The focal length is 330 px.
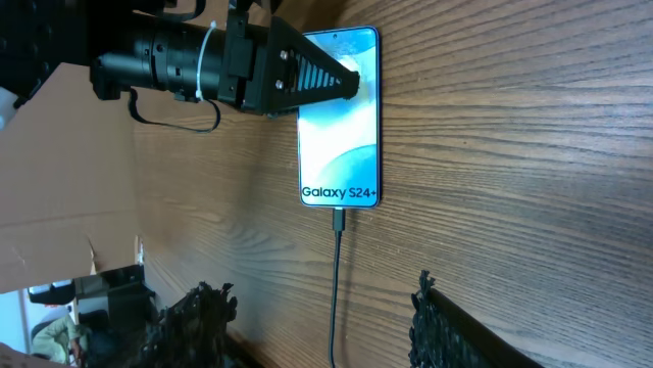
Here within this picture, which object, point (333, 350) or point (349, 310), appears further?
point (333, 350)

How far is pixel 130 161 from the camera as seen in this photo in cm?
86.3

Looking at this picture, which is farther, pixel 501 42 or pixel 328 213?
pixel 328 213

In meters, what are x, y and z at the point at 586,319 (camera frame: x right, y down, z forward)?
(0.161, 0.084, 0.201)

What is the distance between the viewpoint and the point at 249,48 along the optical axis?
0.232 meters

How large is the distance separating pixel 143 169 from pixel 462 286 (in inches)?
31.27

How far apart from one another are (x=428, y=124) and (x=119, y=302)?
12.553 feet

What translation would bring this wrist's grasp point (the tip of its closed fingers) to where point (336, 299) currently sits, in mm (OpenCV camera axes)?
(14, 89, 259)

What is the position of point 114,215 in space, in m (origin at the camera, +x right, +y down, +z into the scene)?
(-0.541, 0.084, 0.852)

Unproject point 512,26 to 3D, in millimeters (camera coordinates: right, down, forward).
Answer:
(124, -102, 215)

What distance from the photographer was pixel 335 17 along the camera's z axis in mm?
324

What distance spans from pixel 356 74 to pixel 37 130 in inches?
32.02

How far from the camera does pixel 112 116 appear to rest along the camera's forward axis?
0.829 metres

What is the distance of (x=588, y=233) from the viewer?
0.197 metres

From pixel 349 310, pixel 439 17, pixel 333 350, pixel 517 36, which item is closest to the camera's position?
pixel 517 36

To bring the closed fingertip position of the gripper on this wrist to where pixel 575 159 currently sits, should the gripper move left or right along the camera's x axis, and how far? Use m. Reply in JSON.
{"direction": "right", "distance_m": 0.152}

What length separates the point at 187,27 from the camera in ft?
0.825

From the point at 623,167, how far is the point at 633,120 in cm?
2.6

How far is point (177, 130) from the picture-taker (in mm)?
640

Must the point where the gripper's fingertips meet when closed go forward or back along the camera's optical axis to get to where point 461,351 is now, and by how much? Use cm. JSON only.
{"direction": "back", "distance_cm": 2.8}

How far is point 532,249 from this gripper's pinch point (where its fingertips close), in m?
0.187

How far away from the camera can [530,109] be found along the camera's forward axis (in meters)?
0.213

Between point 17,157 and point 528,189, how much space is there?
3.097 feet

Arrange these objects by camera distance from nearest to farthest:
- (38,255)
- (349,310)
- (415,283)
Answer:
1. (415,283)
2. (349,310)
3. (38,255)

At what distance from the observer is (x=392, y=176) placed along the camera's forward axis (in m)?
0.293

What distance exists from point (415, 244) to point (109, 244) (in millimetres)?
858

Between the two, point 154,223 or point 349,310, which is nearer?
point 349,310
